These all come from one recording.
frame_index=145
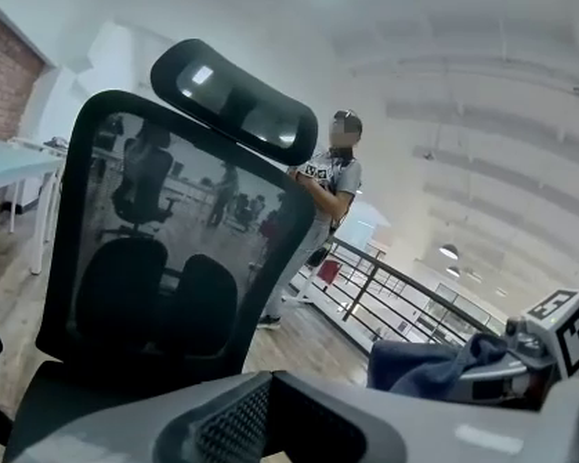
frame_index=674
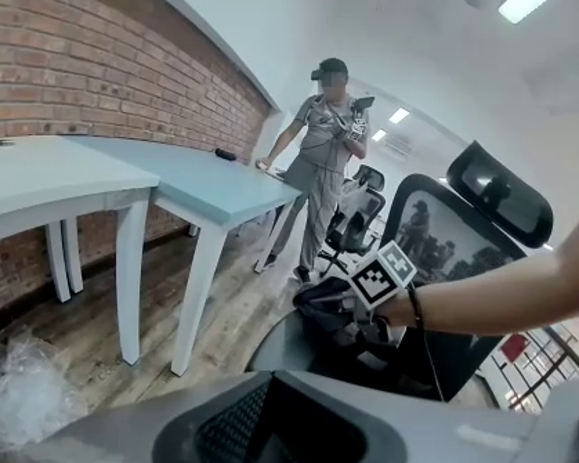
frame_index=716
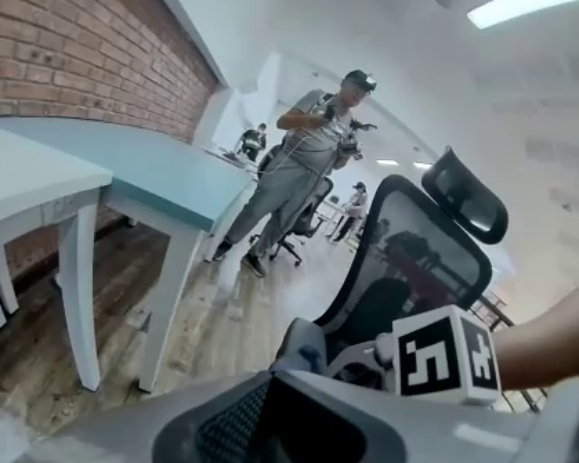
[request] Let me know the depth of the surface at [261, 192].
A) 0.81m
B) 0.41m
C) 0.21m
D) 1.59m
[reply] D
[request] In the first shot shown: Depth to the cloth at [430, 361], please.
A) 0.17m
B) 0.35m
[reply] A
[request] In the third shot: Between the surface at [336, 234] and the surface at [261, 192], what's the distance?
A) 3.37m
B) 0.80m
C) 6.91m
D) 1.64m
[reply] A
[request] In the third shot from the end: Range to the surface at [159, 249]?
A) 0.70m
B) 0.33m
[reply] B
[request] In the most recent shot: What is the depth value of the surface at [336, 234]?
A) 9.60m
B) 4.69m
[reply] B
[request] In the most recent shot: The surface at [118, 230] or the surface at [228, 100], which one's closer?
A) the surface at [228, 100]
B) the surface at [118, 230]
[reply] B
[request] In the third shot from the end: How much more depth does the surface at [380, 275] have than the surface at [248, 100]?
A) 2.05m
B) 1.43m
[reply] A
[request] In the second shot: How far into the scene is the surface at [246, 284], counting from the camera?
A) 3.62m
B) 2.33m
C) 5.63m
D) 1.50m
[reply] D
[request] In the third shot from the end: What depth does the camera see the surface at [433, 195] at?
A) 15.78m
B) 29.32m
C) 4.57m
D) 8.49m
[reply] C
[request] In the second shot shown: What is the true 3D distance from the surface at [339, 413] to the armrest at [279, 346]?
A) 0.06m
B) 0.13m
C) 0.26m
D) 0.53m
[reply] C
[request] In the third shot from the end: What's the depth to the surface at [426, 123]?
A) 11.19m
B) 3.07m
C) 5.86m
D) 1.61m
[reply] B
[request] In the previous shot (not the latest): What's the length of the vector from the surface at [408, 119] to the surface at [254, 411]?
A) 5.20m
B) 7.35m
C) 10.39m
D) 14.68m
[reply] A
